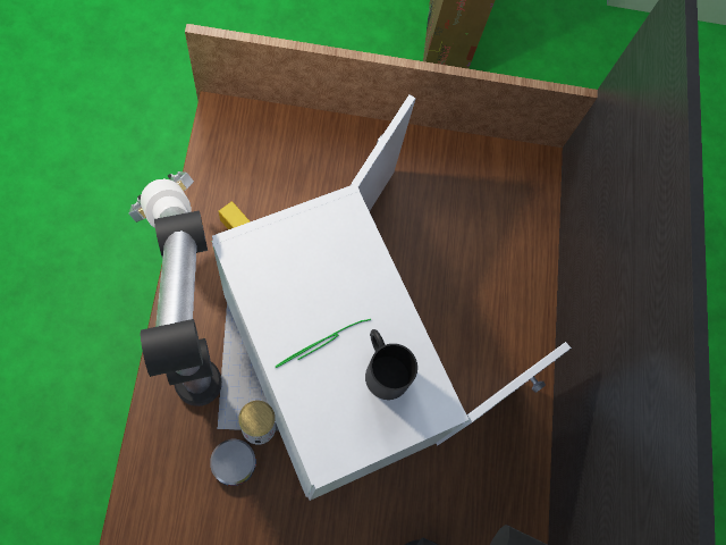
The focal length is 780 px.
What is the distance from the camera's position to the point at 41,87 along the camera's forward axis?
8.251 ft

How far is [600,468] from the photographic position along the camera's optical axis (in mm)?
1307

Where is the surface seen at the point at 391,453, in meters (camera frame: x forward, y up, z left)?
(1.233, -0.286, -0.046)

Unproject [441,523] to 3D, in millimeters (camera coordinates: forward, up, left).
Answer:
(1506, -486, -152)

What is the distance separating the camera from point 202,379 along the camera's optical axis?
4.684 feet

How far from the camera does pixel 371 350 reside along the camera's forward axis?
1286 mm

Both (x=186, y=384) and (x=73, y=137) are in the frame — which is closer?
(x=186, y=384)

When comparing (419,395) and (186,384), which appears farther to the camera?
(186,384)

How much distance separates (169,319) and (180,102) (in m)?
1.587

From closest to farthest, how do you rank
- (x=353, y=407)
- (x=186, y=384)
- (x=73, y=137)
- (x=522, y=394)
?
(x=353, y=407) → (x=186, y=384) → (x=522, y=394) → (x=73, y=137)

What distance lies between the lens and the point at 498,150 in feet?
5.883

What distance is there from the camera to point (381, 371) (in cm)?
127.1

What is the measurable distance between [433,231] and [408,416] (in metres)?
0.563

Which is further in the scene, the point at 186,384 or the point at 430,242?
the point at 430,242

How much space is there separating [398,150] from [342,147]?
184 millimetres

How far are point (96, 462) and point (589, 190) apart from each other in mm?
1493

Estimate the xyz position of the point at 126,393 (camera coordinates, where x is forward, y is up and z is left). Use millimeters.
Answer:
(2220, -344, 674)

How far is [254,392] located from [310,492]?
264mm

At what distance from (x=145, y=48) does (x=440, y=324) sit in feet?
5.133

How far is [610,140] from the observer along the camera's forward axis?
4.894 ft

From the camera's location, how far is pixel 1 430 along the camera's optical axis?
2153mm

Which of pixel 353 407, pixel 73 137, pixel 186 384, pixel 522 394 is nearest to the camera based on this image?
pixel 353 407

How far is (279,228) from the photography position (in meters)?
1.342
